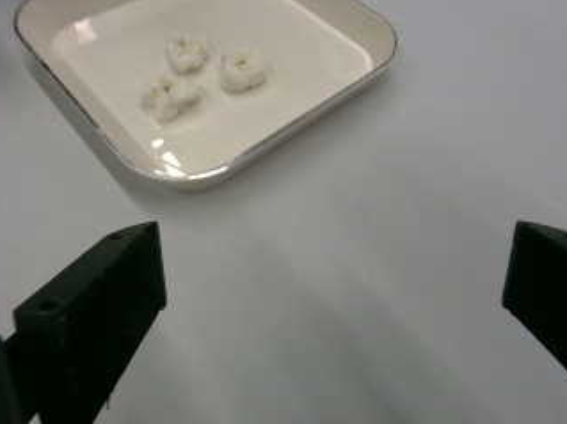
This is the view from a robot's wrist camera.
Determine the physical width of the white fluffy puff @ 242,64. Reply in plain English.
In reality, the white fluffy puff @ 242,64 is 2.1 centimeters wide.
